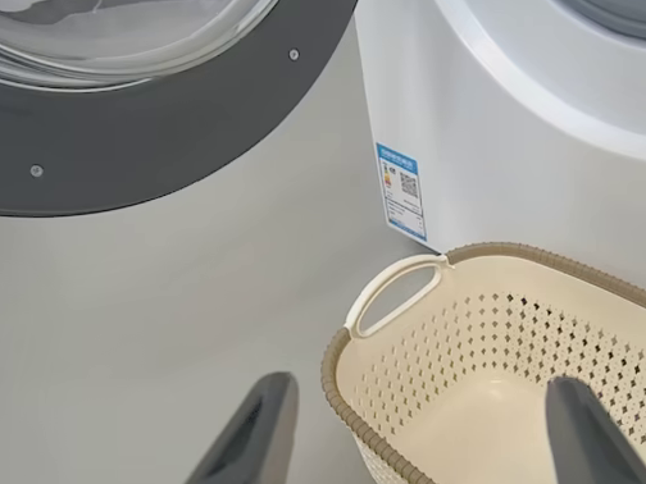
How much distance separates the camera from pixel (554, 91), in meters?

0.473 meters

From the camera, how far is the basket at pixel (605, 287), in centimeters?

44.5 centimeters

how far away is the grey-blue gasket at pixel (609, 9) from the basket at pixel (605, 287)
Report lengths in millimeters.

192 millimeters

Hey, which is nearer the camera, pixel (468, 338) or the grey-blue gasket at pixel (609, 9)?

the grey-blue gasket at pixel (609, 9)

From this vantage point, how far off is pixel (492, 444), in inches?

19.7 inches

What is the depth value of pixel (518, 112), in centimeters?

49.0 centimeters

